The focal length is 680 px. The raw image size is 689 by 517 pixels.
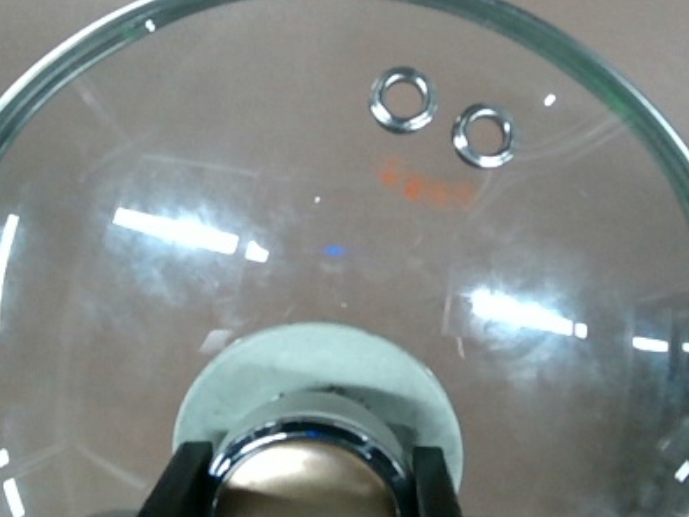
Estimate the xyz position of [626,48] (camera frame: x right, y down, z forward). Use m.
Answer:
(0.170, -0.127, 0.405)

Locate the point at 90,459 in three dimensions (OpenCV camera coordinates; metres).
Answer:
(-0.083, 0.066, 0.224)

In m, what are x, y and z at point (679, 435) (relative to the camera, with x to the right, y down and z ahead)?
(0.105, 0.055, 0.212)

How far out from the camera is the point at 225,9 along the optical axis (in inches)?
8.09

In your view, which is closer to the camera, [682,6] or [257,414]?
[257,414]

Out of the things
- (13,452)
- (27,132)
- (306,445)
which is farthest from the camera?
(13,452)

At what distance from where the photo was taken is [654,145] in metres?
0.185

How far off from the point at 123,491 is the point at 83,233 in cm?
8.7

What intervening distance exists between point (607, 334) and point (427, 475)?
119 millimetres

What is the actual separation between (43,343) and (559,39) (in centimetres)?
17.8

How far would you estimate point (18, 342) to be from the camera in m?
0.212

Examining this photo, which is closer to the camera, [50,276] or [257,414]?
[257,414]

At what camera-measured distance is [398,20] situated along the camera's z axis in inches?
11.11

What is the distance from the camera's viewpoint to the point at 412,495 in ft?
0.471

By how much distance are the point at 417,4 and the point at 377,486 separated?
0.394 ft

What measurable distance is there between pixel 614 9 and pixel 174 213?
313 millimetres

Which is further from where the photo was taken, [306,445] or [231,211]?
[231,211]

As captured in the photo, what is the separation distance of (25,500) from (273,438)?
12.0cm

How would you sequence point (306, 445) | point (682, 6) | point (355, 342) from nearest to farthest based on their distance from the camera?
point (306, 445), point (355, 342), point (682, 6)

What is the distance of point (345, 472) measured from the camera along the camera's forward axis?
5.63 inches

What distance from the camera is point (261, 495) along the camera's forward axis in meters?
0.144

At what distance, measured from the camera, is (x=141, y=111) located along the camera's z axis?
203 mm

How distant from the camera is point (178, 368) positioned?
0.735 feet
